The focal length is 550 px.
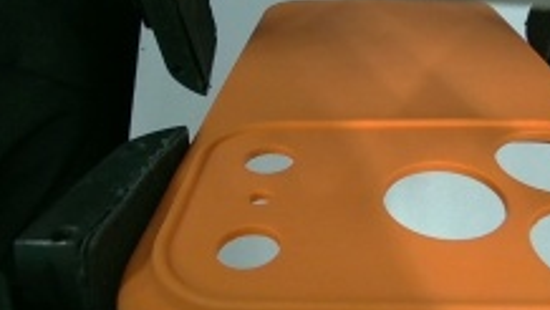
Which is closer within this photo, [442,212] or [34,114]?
[442,212]

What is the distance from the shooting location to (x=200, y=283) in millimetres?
63

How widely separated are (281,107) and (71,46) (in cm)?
21.6

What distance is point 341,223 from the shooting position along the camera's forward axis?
0.225 ft

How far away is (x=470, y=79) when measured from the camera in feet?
0.327

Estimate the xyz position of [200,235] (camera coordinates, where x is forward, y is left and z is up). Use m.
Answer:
(0.070, 0.009, -0.010)

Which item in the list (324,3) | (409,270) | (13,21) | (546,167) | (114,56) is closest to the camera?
(409,270)

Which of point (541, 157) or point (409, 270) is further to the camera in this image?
point (541, 157)

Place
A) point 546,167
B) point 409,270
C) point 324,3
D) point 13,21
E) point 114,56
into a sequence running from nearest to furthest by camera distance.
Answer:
point 409,270
point 324,3
point 546,167
point 13,21
point 114,56

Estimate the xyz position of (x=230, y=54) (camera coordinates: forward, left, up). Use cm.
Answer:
(23.2, 1.8, 4.2)

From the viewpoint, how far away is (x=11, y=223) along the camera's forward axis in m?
0.301

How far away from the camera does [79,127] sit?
0.292 m

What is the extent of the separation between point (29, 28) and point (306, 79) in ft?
0.676

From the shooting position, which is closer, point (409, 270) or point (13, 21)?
point (409, 270)

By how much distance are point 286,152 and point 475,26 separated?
0.295 feet

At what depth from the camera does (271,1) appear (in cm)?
23.4

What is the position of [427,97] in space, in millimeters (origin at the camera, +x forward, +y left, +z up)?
(94, -27, 10)

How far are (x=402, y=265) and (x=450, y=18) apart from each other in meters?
0.114

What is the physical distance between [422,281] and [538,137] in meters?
0.037

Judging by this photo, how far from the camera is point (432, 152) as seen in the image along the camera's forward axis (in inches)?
3.10

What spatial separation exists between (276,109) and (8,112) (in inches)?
8.41

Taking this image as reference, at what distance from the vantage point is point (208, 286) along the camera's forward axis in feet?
0.206

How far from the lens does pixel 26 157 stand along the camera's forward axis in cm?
28.4
